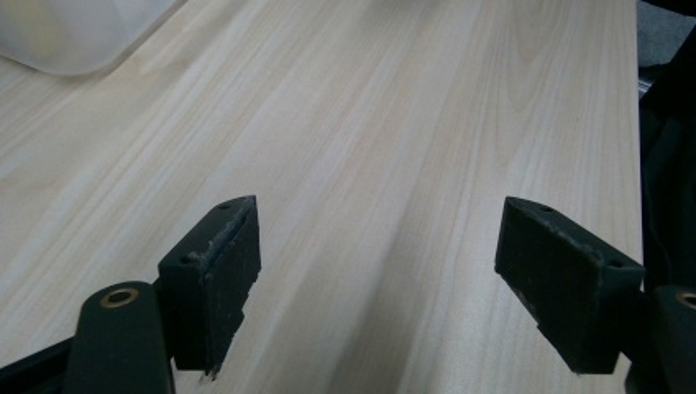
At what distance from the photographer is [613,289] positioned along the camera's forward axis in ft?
0.213

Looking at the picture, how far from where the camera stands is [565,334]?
0.073 metres

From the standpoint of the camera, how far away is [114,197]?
0.142 meters

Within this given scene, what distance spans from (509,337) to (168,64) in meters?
0.198

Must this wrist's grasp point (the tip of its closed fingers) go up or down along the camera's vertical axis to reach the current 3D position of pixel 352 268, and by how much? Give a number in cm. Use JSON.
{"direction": "down", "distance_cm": 2.0}

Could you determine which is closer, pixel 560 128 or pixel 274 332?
pixel 274 332

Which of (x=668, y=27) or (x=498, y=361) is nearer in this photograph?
(x=498, y=361)

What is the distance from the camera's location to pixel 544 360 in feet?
0.432

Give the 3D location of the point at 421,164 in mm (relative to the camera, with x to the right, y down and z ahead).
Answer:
(34, -15, 168)

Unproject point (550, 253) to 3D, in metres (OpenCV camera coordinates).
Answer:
(0.044, 0.012, 0.077)

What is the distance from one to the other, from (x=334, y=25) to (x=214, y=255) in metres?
0.178

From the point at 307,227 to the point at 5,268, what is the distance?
10.7 cm

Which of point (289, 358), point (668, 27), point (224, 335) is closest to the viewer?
point (224, 335)

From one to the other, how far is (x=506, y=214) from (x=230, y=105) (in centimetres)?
13.4

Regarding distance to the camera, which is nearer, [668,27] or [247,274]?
[247,274]

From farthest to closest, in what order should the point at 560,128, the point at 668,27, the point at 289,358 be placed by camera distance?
the point at 668,27 > the point at 560,128 > the point at 289,358

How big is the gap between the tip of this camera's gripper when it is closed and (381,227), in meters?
0.037

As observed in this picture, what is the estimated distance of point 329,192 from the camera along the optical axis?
0.155 meters

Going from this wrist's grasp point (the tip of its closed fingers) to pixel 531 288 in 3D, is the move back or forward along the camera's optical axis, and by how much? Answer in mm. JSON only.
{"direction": "back", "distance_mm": 30}

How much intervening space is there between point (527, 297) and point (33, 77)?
220 millimetres

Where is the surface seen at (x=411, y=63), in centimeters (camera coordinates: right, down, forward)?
(3.5, -7.5, 20.0)

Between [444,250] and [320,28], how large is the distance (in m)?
0.143

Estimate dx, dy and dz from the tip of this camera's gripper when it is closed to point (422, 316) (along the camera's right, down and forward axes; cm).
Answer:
(1.9, 3.7, 2.1)

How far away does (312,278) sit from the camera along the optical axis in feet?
0.448

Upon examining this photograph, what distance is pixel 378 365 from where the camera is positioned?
0.409 ft

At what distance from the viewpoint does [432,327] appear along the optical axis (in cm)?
13.3

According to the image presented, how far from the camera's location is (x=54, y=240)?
0.132 metres
